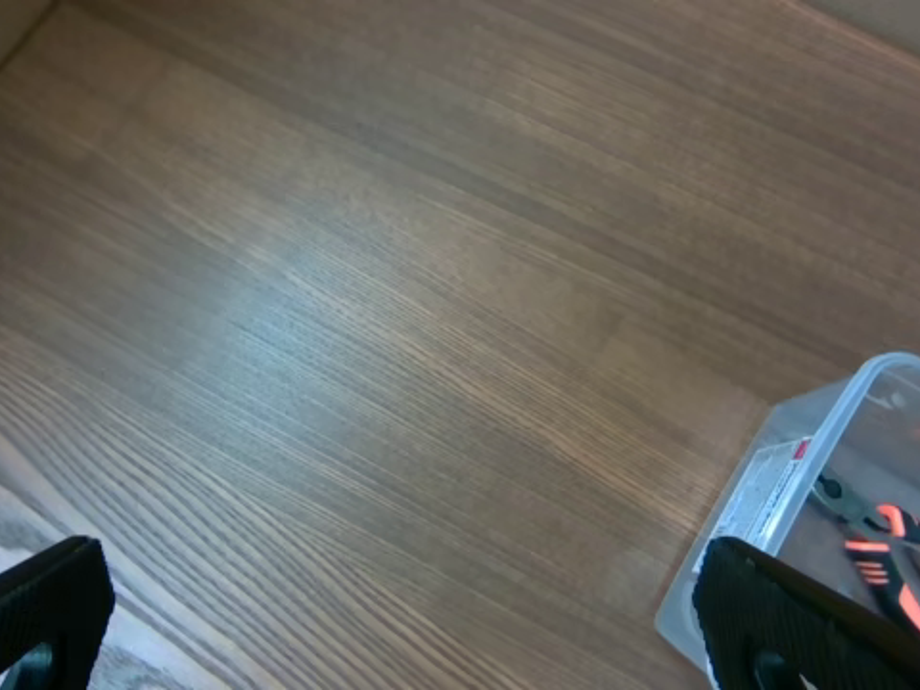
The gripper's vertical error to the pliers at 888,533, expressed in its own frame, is 19 centimeters down.
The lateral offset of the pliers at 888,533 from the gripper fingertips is 28 centimeters right.
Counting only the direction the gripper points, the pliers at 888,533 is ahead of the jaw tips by 21 centimeters.
